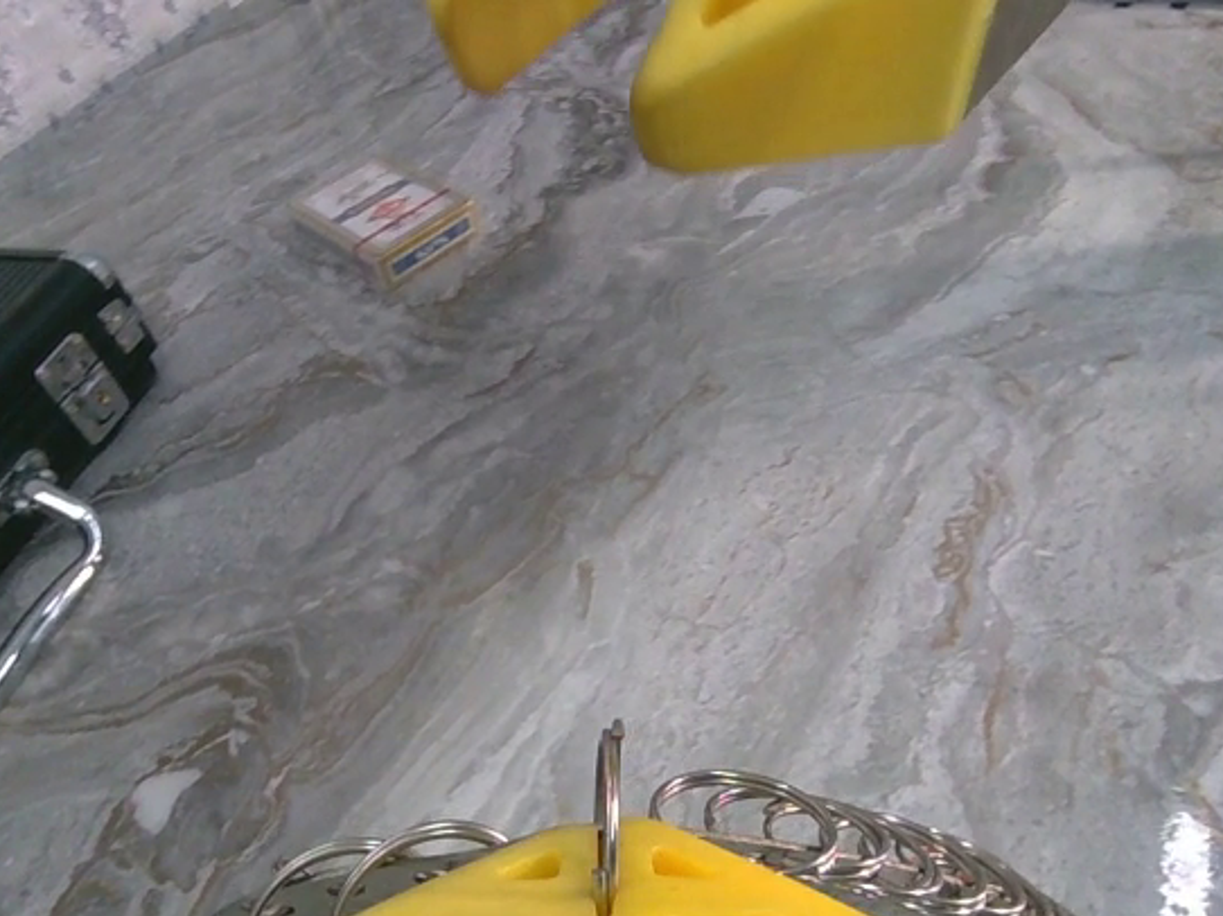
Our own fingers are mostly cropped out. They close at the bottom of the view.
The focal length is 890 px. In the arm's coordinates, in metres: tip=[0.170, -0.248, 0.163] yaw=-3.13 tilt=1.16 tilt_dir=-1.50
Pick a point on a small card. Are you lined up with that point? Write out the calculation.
Small card: pixel (386, 222)
Going straight down, the gripper lands: below the picture
Gap right in the picture ≈ -0.119 m
Gap up in the picture ≈ 0.362 m
Picture right, in the arm's axes = (cos(yaw), sin(yaw)) = (cos(-3.13), sin(-3.13)) = (-1.000, -0.012)
Picture up, in the arm's axes = (-sin(yaw), cos(yaw)) = (0.012, -1.000)
Move = gap right × picture right + gap up × picture up = -0.119 × (-1.000, -0.012) + 0.362 × (0.012, -1.000) = (0.123, -0.361) m
Target = tip + move = (0.170, -0.248) + (0.123, -0.361) = (0.293, -0.609) m
Length of the move = √(0.123² + (-0.361)²) = 0.381 m
Lined up (within 0.02 m)? 0.381 ≥ 0.02, so no
